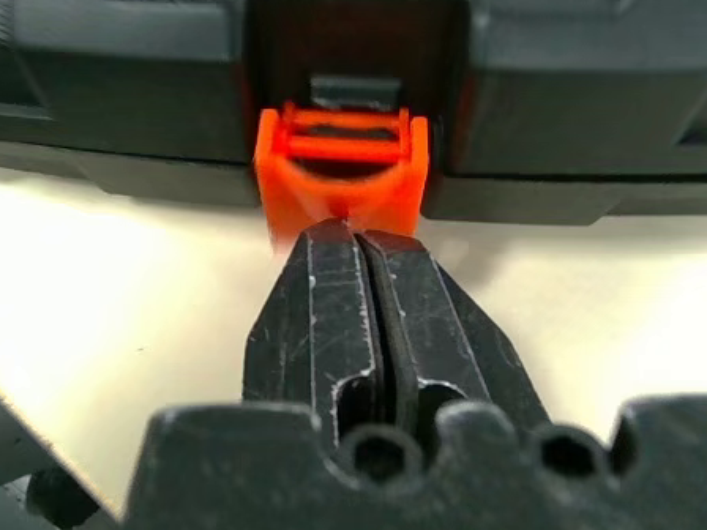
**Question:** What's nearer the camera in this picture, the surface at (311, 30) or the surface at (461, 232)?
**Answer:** the surface at (311, 30)

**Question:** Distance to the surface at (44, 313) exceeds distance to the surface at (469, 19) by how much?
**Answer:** 5.2 cm

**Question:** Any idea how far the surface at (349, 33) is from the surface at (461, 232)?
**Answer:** 6.4 cm

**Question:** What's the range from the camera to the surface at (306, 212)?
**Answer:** 9.6 cm

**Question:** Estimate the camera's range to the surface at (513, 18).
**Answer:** 8.0 cm

